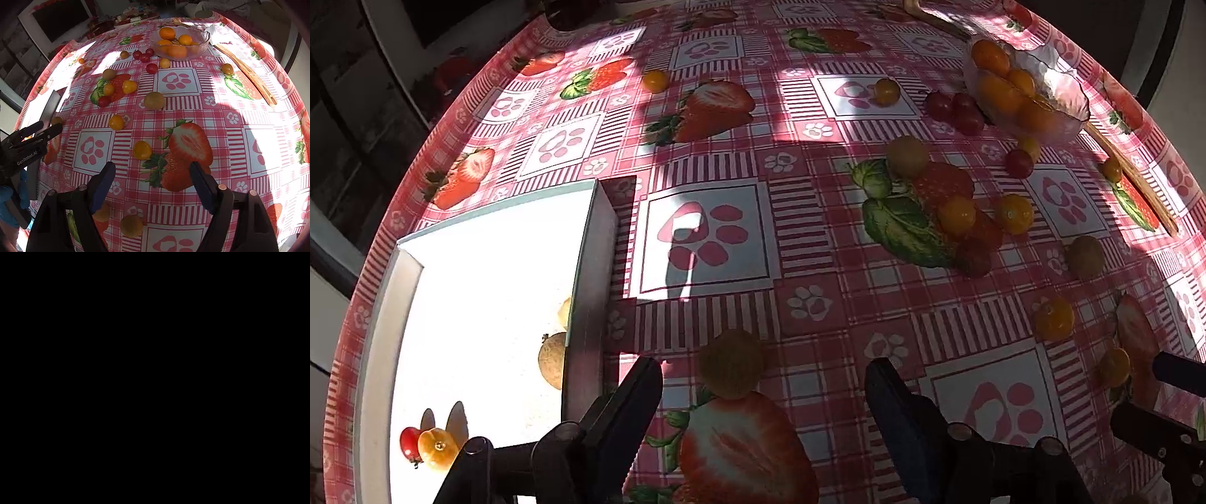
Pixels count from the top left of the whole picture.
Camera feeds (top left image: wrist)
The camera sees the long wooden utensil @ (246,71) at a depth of 6.1 in.
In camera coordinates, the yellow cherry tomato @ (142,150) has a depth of 5.1 in.
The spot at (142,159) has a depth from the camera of 5.3 in.
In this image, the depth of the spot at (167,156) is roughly 5.4 in.
